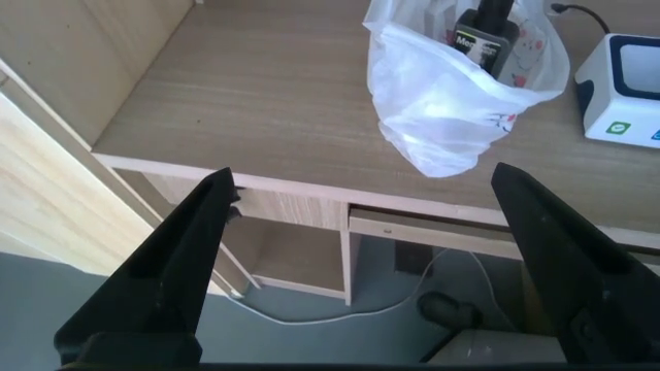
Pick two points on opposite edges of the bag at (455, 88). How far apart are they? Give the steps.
True span ≈ 21.3 cm
Edges: (369, 88), (563, 88)
Span in pixels = 563 − 369 = 194 px
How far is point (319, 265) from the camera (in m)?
0.938
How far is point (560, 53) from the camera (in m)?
0.404
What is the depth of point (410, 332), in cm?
94.6
